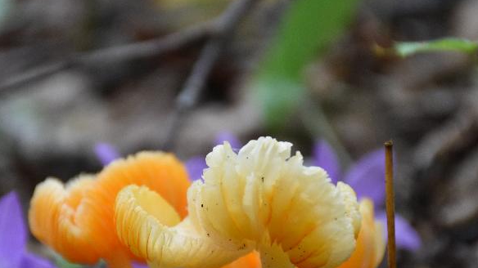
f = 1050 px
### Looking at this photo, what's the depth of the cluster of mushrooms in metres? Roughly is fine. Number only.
0.17

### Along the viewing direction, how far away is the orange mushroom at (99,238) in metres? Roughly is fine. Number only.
0.19

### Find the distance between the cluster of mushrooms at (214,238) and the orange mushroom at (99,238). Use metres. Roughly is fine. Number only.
0.03

